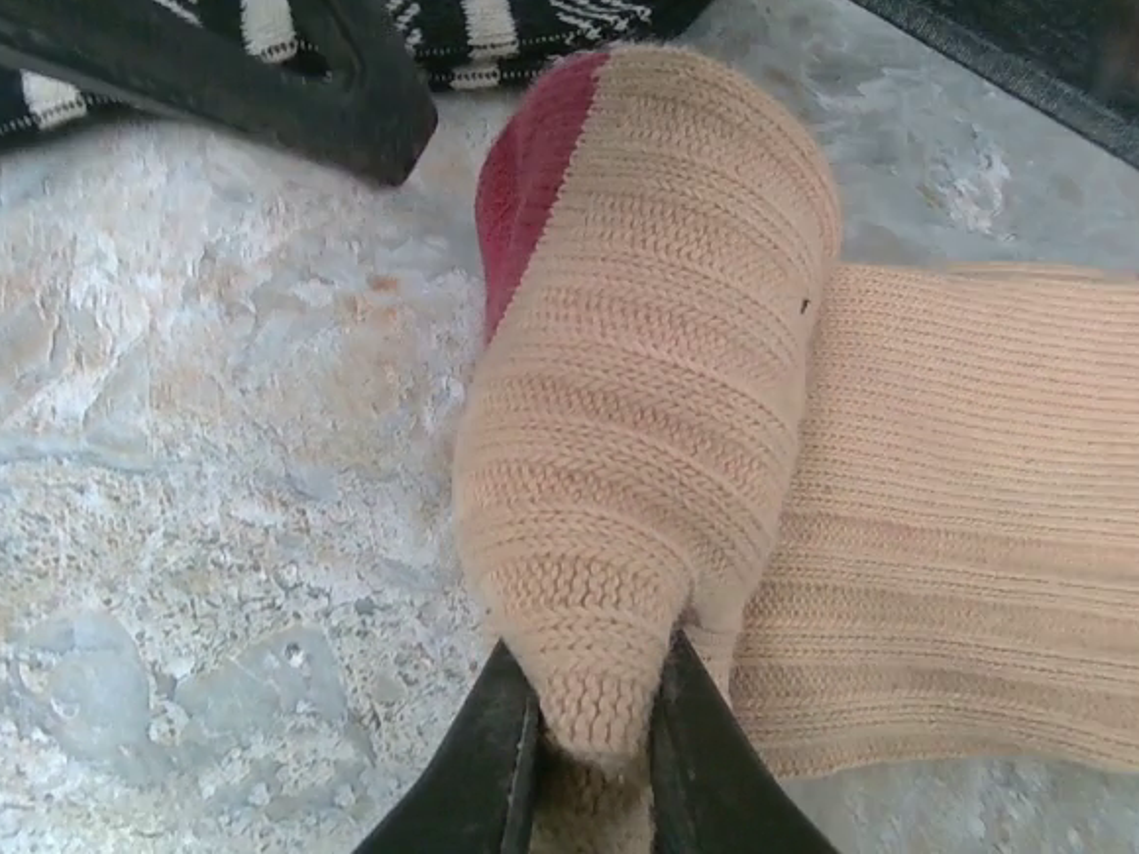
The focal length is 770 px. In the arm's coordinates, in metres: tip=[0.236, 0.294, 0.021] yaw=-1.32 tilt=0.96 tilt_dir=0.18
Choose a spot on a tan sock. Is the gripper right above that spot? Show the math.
Tan sock: at (649, 405)
Going straight down, the gripper lands at: (593, 664)
Offset right in the picture ≈ 0.004 m
Offset up in the picture ≈ 0.023 m
Picture right, in the arm's axes = (cos(yaw), sin(yaw)) = (cos(-1.32), sin(-1.32)) = (0.248, -0.969)
Picture up, in the arm's axes = (-sin(yaw), cos(yaw)) = (0.969, 0.248)
Move = offset right × picture right + offset up × picture up = 0.004 × (0.248, -0.969) + 0.023 × (0.969, 0.248) = (0.023, 0.002) m
Target = tip + move = (0.236, 0.294) + (0.023, 0.002) = (0.259, 0.296) m
Distance to move = √(0.023² + 0.002²) = 0.023 m
Lined up (within 0.02 m)? 0.023 ≥ 0.02, so no
